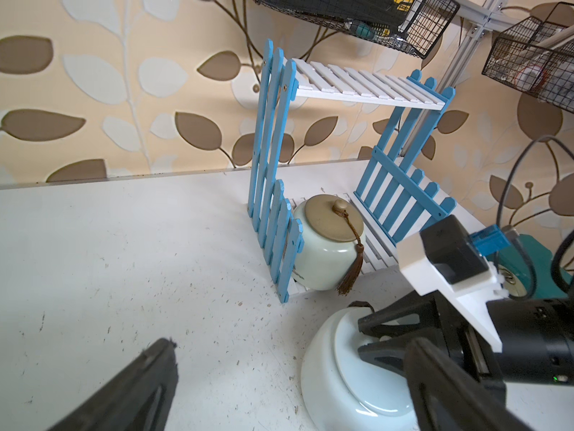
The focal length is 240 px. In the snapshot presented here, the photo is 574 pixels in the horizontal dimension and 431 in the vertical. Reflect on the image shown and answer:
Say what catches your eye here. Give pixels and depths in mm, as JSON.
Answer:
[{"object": "shelf", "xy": [366, 83], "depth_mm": 354}, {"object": "cream canister", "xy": [325, 256], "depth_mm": 349}]

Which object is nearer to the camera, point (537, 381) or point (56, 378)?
point (537, 381)

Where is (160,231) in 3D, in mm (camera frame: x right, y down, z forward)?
(-225, 26, 436)

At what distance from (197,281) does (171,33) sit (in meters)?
0.393

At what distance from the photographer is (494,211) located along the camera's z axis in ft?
2.367

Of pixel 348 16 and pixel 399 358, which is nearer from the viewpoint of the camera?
pixel 399 358

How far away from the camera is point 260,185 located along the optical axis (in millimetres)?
422

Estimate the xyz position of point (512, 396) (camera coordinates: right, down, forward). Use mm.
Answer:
(351, 264, 365)

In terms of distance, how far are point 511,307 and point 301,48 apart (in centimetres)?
55.4

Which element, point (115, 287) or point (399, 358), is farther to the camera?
point (115, 287)

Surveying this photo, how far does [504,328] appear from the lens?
187mm

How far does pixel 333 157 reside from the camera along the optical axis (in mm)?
786

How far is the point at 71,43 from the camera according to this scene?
0.372 m

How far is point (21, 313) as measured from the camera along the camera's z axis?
1.015ft

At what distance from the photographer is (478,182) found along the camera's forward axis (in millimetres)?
748

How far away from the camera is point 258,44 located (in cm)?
48.1

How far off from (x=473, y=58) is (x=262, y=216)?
80.5 cm

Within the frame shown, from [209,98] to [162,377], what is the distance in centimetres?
51.8
